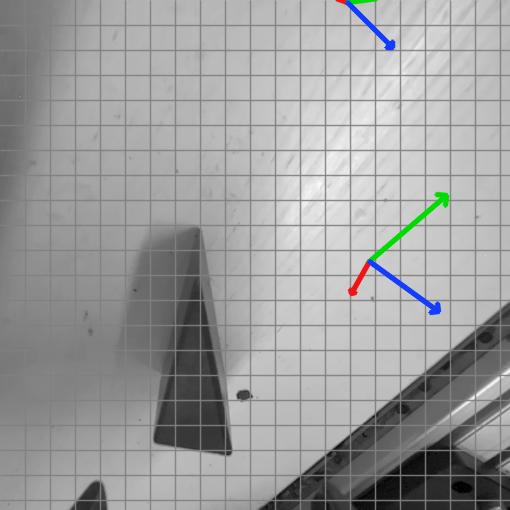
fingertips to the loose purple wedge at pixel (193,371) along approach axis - 1.6 cm
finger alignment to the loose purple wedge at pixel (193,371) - left by 0.5 cm; up by 2.7 cm
